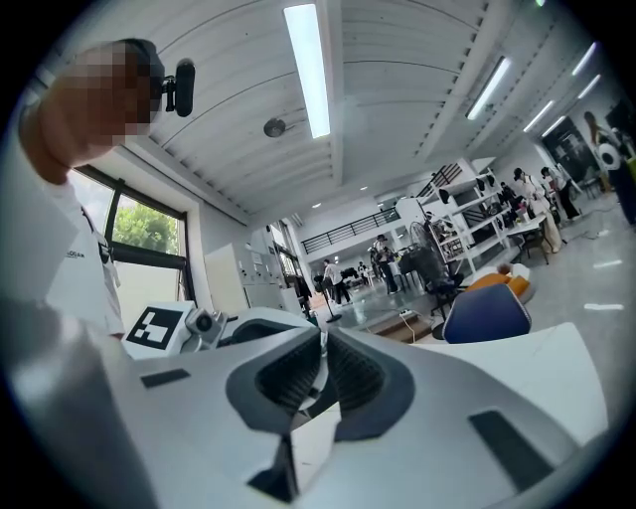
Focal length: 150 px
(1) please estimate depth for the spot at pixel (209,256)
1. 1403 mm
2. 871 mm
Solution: 1
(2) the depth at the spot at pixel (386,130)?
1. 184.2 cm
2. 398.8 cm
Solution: 1
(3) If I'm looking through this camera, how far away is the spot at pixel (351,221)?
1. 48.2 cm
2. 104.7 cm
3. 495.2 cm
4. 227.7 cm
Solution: 3
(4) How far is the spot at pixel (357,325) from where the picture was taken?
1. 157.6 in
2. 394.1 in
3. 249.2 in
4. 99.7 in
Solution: 4
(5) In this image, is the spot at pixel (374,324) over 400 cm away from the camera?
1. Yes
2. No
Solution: 2
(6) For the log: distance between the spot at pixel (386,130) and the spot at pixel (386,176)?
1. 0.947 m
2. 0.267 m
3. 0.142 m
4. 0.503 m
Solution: 1
